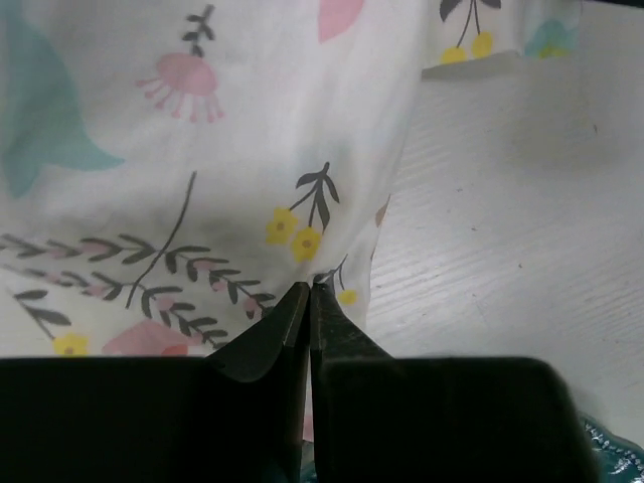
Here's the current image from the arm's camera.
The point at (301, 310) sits 4.5 in from the camera.
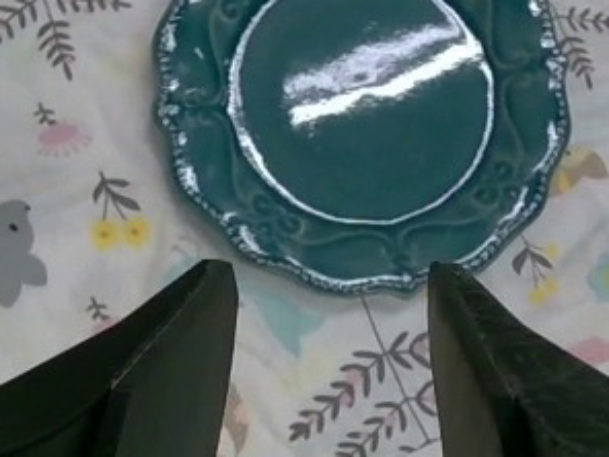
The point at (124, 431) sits 3.3 in from the camera.
